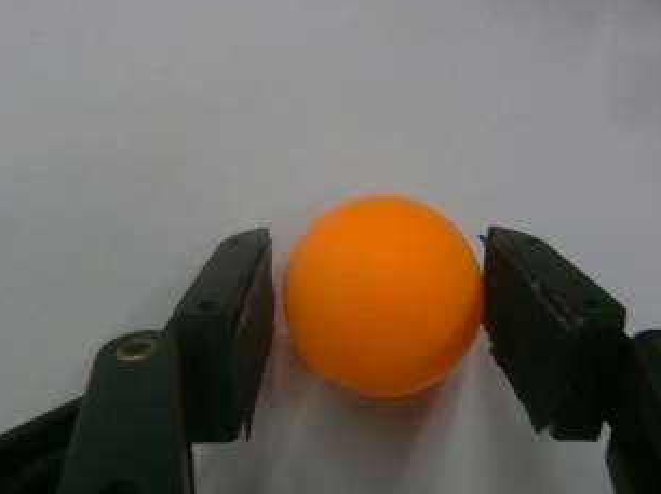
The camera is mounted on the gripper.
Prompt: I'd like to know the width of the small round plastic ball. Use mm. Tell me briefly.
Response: The small round plastic ball measures 36 mm across.

